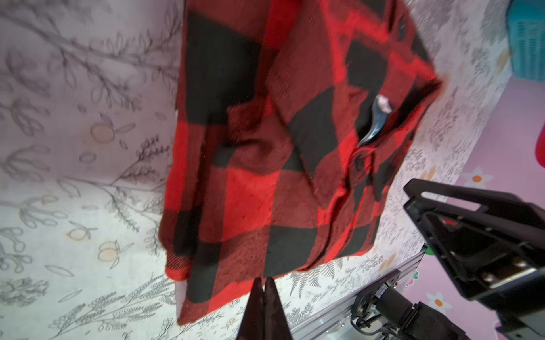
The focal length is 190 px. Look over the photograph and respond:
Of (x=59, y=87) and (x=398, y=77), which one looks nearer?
(x=59, y=87)

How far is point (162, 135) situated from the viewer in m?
0.108

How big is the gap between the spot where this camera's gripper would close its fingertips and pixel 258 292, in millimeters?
15

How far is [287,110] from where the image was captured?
0.277 feet

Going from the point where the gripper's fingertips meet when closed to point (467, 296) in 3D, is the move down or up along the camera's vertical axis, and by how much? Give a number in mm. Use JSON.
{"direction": "down", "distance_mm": 29}

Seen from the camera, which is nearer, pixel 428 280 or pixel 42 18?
pixel 42 18

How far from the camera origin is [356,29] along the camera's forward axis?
10.0 centimetres

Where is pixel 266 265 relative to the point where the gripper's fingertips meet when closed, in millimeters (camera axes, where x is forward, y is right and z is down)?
(28, 1, 2)

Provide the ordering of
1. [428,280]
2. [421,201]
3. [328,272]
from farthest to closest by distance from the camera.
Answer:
1. [428,280]
2. [328,272]
3. [421,201]

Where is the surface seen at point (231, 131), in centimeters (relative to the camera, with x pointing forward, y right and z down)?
(8.7, -1.6, -1.9)

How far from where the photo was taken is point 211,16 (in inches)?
2.86

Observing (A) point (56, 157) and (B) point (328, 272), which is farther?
(B) point (328, 272)

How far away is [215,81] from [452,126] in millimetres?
460

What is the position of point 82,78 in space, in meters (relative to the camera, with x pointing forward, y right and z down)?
(0.084, -0.081, -0.041)

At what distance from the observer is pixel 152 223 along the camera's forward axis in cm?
12.3

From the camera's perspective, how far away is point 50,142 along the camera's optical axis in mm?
86

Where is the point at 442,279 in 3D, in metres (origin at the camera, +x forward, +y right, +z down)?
(0.573, 0.537, 0.288)

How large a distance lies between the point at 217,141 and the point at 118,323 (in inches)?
5.81

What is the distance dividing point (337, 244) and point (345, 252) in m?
0.021

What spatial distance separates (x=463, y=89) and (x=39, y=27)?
48.9 centimetres

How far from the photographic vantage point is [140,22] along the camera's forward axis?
0.287 ft

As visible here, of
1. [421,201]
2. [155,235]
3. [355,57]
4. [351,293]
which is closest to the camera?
[355,57]

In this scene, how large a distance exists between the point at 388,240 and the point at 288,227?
1.210 feet

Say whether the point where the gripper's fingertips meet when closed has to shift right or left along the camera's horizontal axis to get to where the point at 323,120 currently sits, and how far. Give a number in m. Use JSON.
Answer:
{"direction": "right", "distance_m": 0.031}

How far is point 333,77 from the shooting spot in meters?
0.091

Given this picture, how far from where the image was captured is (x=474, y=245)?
0.502 ft
